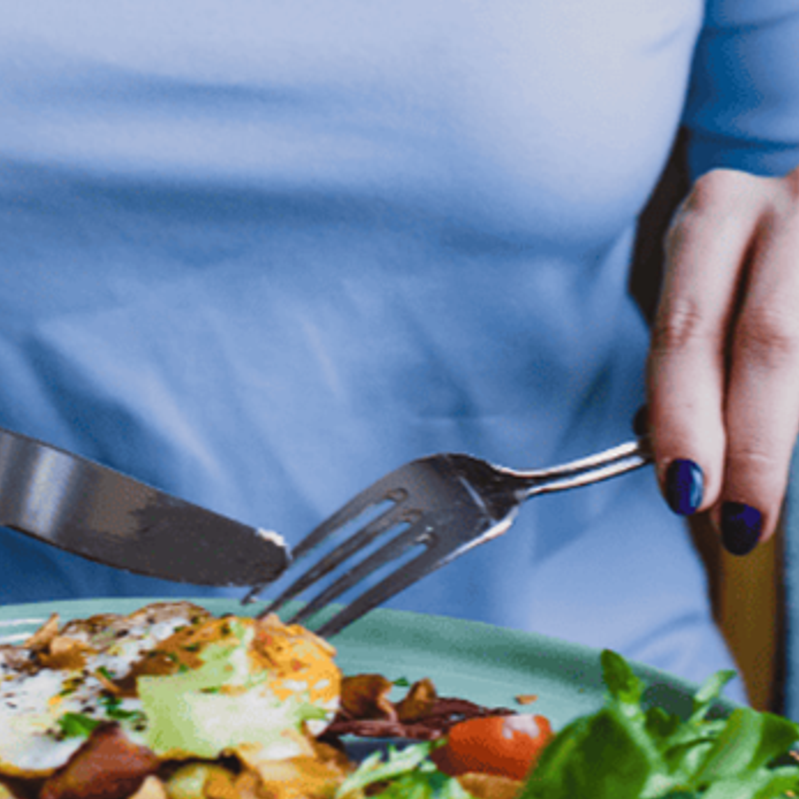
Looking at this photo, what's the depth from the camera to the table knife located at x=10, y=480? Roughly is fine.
Approx. 54 centimetres.
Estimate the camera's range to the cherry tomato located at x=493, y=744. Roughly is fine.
Approx. 49 centimetres.
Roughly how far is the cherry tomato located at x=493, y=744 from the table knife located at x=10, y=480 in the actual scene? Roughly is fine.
Approx. 13 centimetres.
